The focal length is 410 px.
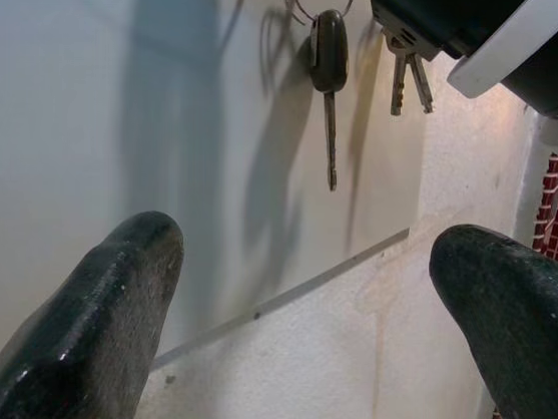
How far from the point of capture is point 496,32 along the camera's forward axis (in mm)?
103

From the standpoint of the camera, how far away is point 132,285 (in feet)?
0.234

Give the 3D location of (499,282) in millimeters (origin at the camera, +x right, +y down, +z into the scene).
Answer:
(41, 13, 75)

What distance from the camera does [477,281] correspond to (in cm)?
8.2

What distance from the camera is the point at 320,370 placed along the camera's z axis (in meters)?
0.282

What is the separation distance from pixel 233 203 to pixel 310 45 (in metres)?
0.083

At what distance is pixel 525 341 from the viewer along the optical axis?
0.224ft

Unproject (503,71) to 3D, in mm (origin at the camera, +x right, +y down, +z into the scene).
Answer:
(60, -37, 107)

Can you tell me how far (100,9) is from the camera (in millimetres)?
127

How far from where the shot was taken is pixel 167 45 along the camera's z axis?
14.5cm

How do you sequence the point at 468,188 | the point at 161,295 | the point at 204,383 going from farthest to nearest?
1. the point at 468,188
2. the point at 204,383
3. the point at 161,295

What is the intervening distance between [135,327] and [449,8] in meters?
0.111

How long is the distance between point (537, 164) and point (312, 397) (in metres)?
0.435

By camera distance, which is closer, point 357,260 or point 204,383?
point 204,383

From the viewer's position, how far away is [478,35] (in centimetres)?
10.9

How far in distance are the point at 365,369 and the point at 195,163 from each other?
0.797 feet

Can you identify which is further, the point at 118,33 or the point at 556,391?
the point at 118,33

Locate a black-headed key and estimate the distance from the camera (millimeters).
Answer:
(329,57), 179 millimeters
